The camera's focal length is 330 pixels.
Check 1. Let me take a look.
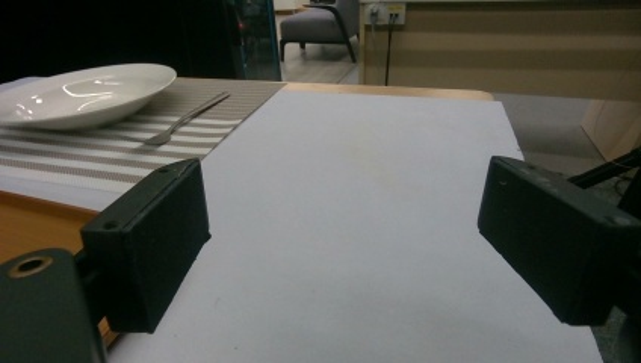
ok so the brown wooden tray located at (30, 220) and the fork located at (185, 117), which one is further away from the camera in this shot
fork

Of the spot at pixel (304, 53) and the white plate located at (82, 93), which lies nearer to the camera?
white plate located at (82, 93)

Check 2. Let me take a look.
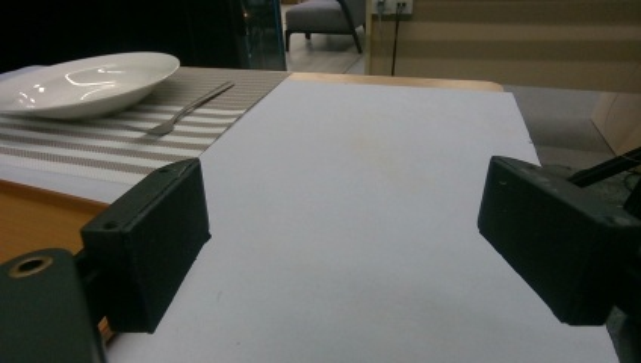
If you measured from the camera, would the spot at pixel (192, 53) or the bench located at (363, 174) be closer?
bench located at (363, 174)

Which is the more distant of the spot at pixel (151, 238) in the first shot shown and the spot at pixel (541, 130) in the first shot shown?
spot at pixel (541, 130) in the first shot shown

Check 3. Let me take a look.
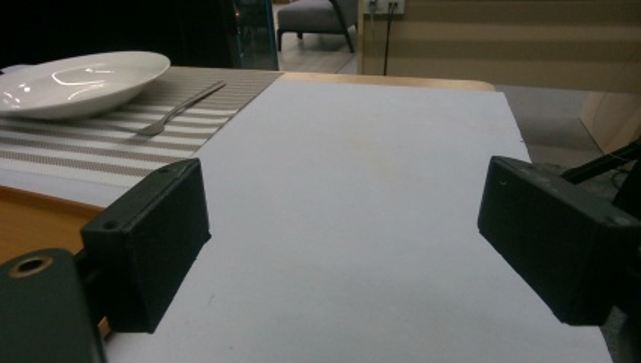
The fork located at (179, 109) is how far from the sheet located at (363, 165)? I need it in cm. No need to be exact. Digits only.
24

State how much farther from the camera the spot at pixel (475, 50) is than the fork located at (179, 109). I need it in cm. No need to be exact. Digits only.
100

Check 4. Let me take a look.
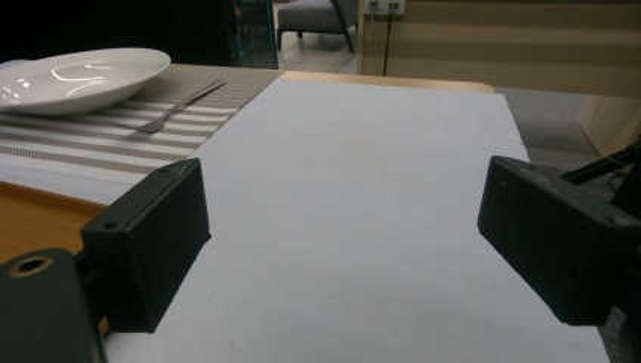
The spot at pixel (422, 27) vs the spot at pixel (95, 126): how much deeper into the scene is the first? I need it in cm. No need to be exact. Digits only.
105

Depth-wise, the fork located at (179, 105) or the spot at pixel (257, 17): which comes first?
fork located at (179, 105)

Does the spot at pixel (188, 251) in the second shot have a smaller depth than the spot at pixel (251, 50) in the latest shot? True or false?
True

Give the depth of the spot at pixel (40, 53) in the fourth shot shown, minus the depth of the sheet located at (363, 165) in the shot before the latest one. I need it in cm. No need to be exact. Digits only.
76

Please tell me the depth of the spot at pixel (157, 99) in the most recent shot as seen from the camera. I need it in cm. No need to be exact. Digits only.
40

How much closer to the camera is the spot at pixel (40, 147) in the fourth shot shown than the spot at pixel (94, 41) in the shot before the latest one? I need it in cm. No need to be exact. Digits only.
85

